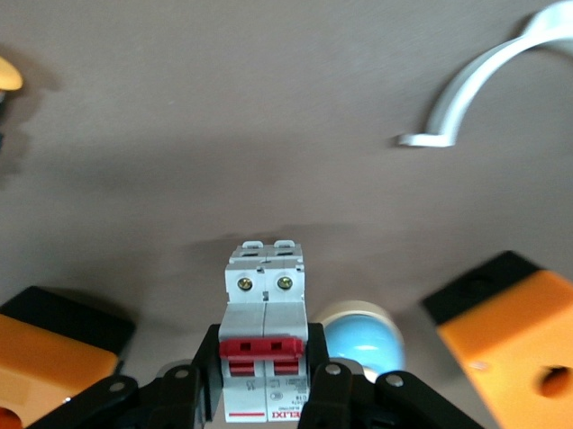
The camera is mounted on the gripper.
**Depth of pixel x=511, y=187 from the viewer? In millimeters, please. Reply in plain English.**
Pixel x=511, y=187 sits 213 millimeters from the camera.

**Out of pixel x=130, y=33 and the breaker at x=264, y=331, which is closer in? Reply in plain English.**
In the depth comparison of pixel x=130, y=33 and the breaker at x=264, y=331, the closer one is the breaker at x=264, y=331.

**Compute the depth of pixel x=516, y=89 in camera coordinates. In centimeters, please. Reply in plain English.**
Measured from the camera, pixel x=516, y=89 is 19.6 centimeters away.

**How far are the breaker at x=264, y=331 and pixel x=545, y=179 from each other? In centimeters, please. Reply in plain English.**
Measured point to point, the breaker at x=264, y=331 and pixel x=545, y=179 are 19.6 centimeters apart.

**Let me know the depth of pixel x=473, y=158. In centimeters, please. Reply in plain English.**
In this image, the depth of pixel x=473, y=158 is roughly 20.7 centimeters.

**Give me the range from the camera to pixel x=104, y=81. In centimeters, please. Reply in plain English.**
From where the picture was taken, pixel x=104, y=81 is about 19.2 centimeters away.

